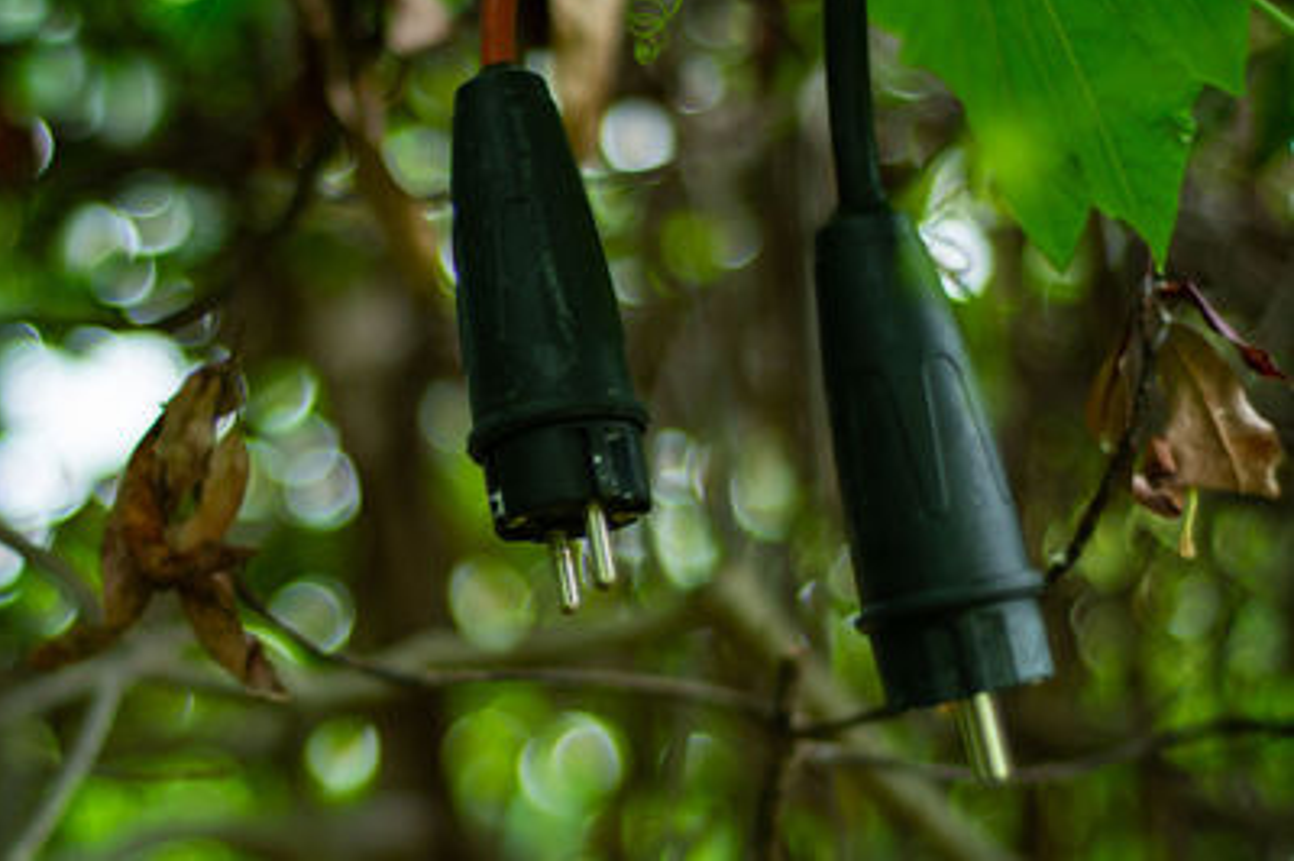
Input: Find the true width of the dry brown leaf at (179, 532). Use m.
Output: 0.034 m
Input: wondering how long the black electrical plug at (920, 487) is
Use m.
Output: 0.114 m
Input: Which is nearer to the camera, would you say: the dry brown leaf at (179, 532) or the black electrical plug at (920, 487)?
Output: The black electrical plug
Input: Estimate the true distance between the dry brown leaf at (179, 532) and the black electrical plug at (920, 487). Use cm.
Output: 18.5 cm
